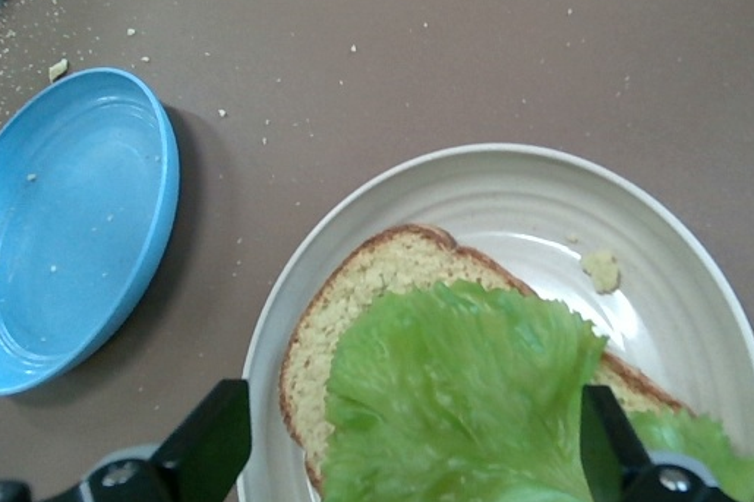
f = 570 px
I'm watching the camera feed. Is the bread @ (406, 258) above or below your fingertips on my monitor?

above

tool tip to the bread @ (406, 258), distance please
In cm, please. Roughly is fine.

8 centimetres

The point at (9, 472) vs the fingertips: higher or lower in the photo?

lower

